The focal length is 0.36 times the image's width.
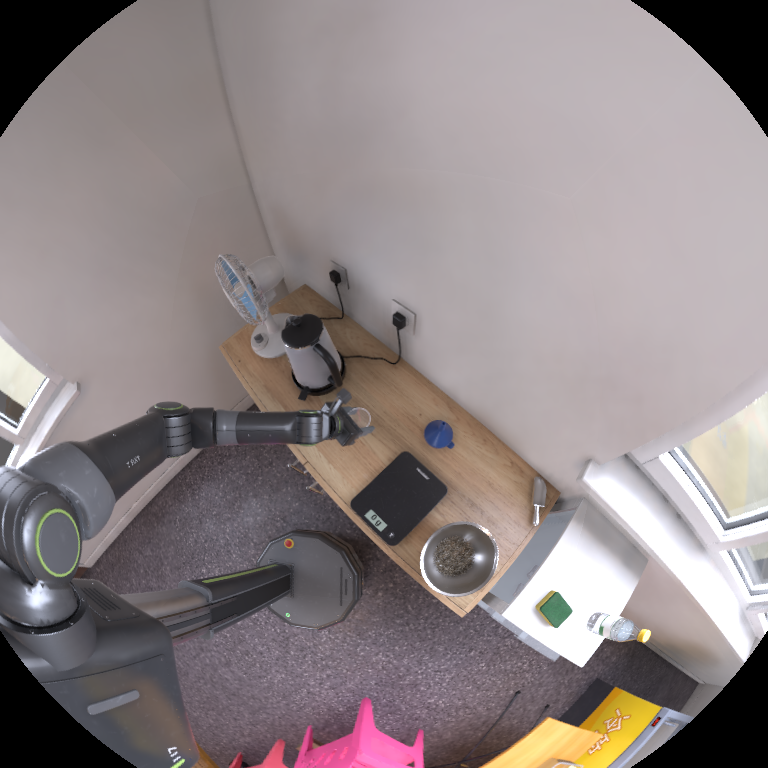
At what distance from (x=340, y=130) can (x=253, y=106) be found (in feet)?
1.450

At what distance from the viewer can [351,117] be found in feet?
1.151

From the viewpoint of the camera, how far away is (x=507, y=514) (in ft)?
2.138

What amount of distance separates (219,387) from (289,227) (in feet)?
3.363

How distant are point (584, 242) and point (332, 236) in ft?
2.156

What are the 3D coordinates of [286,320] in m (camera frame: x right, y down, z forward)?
(-0.276, -0.179, 0.730)

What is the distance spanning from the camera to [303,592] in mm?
966

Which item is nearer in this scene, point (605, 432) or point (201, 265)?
point (605, 432)

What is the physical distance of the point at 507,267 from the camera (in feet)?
1.288

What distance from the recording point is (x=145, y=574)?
1.082 meters

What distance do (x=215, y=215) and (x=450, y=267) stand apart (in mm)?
972

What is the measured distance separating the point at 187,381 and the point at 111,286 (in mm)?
681

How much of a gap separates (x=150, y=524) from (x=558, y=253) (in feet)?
8.056

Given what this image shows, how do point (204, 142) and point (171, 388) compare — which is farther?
point (171, 388)

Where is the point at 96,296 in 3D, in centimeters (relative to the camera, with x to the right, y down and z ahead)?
(-108.6, -33.0, 58.8)

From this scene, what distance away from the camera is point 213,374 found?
1.329 meters

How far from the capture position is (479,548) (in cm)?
58.9

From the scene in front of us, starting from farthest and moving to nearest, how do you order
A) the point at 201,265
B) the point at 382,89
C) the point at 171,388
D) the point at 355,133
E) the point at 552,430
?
the point at 171,388 > the point at 201,265 > the point at 552,430 > the point at 355,133 > the point at 382,89

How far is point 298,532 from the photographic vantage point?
3.658 feet

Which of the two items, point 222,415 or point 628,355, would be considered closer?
point 628,355

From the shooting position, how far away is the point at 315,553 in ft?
3.488

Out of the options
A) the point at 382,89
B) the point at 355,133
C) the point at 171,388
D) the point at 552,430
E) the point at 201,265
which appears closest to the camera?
the point at 382,89

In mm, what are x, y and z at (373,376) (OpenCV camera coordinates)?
(-33, -24, 876)
